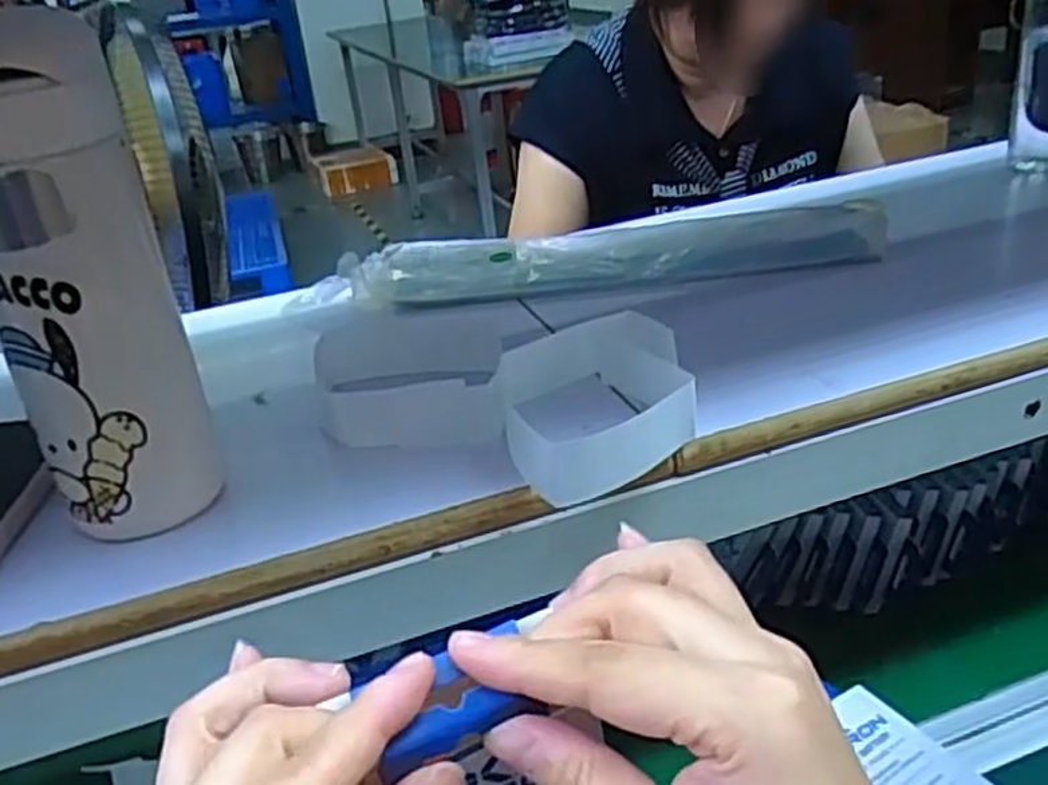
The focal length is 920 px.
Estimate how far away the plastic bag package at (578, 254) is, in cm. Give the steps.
Opposite edges: (336, 280), (887, 232)
Real span ≈ 35.8 cm
Apparent span = √((887 − 336)² + (280 − 232)²) = 553 px
Depth = focal length × real span ÷ apparent span = 920 × 35.8 ÷ 553 = 59.6 cm
